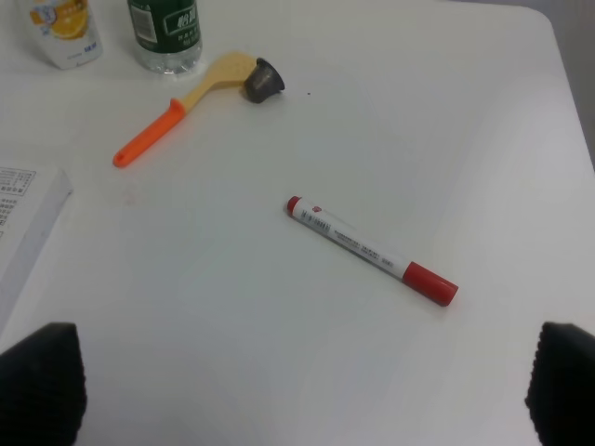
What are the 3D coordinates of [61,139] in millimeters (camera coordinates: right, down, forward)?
(-205, -72, 492)

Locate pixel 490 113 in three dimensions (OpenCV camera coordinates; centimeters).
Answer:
(17.9, -10.3, 53.5)

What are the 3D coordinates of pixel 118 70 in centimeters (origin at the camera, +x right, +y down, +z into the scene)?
(-17.4, -14.7, 54.7)

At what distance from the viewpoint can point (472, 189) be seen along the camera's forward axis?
48.1 cm

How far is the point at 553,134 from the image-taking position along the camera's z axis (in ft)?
1.715

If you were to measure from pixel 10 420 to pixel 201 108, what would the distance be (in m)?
0.456

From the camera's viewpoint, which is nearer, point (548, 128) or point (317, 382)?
point (317, 382)

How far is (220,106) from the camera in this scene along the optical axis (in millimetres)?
525

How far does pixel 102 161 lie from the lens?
481 millimetres

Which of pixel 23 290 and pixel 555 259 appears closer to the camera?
pixel 23 290

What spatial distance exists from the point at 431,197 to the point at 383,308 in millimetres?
115

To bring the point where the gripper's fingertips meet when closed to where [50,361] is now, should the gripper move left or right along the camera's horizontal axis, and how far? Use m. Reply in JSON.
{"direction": "left", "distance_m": 0.047}

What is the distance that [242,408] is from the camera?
1.200 ft

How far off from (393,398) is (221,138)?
26.4 cm

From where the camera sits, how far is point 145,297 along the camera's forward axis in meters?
0.408

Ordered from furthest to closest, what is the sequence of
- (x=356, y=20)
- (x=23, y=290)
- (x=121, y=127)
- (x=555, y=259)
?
(x=356, y=20)
(x=121, y=127)
(x=555, y=259)
(x=23, y=290)

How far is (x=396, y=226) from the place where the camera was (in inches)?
17.90

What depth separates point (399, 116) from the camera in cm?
52.8

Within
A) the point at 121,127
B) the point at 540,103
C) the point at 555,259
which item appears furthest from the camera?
the point at 540,103

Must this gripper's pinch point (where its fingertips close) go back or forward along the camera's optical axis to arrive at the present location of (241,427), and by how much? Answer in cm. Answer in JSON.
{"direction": "forward", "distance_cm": 23.9}

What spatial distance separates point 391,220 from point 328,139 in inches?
3.95

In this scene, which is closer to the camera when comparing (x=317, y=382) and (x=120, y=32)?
(x=317, y=382)

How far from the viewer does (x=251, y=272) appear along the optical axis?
42.4cm

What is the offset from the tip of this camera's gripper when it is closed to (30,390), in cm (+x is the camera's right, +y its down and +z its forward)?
(-4.8, -0.2, -2.5)

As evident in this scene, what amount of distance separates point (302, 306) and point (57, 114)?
0.287m

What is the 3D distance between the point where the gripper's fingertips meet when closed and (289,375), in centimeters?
26.9

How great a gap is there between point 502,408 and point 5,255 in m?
0.349
